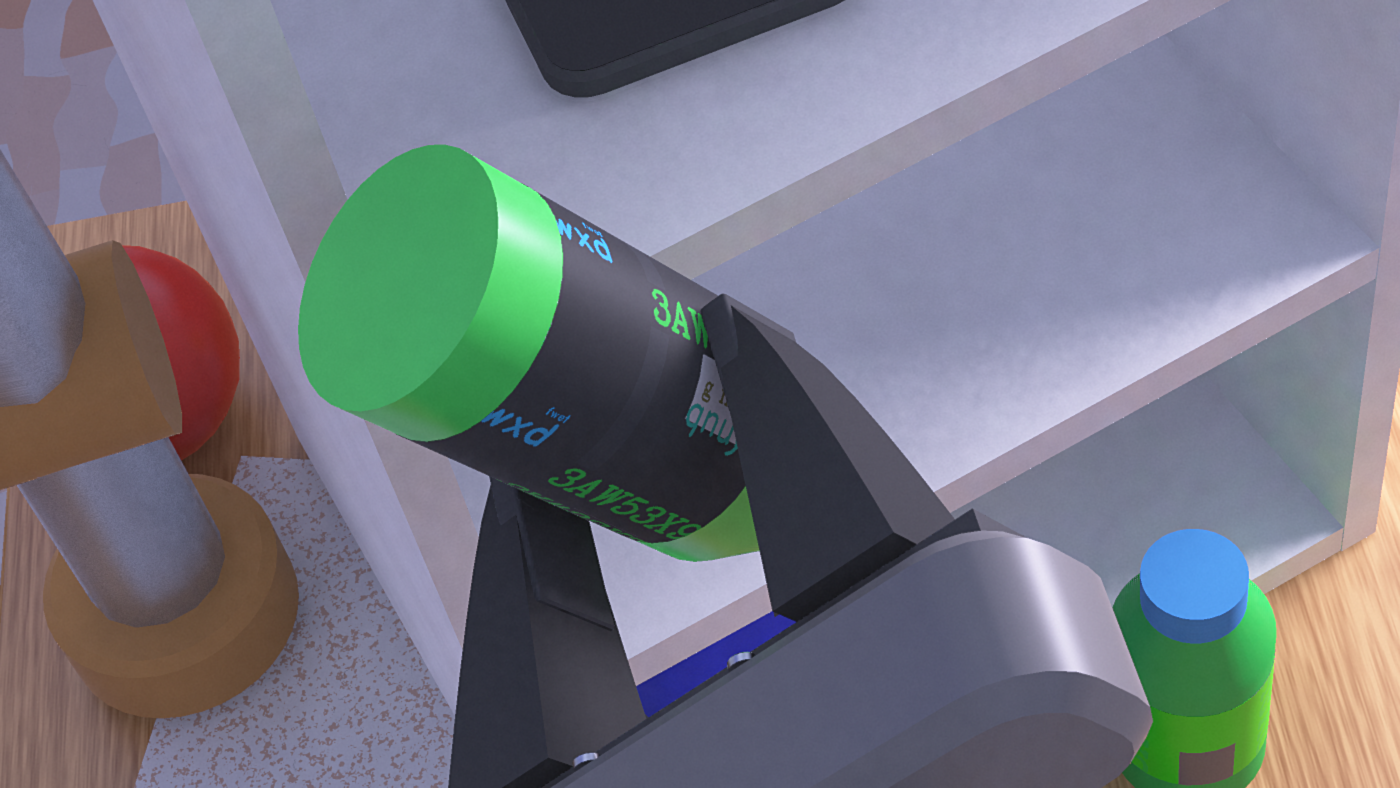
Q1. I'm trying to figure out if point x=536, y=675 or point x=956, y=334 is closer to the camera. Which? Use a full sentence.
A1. Comparing point x=536, y=675 and point x=956, y=334, the smaller distance from the camera belongs to point x=536, y=675.

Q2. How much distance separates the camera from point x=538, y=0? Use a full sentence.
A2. The scene depth at point x=538, y=0 is 56.2 centimeters.

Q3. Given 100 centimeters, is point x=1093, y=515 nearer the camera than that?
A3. yes

